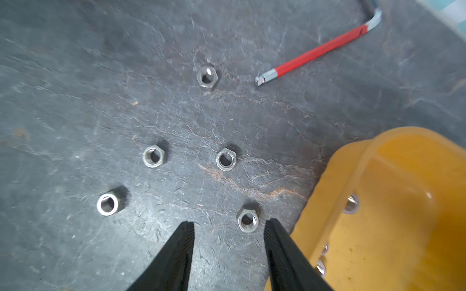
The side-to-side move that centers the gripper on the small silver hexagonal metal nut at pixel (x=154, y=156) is 9 cm left.
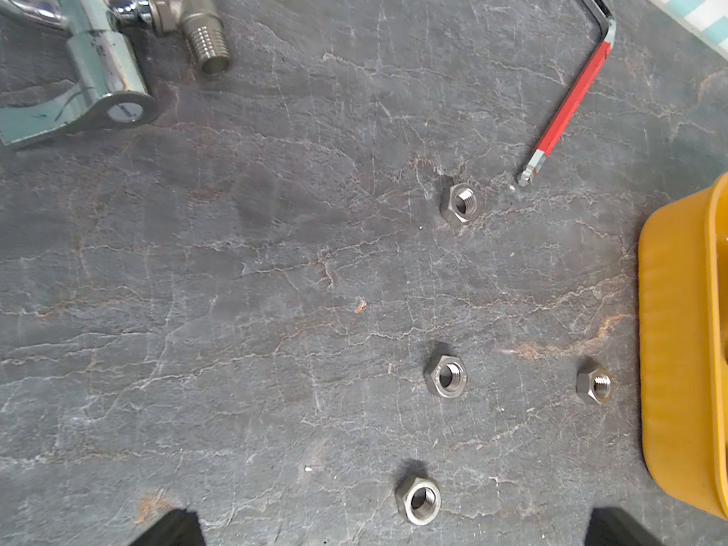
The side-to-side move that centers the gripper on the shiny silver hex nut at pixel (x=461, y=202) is 5 cm right.
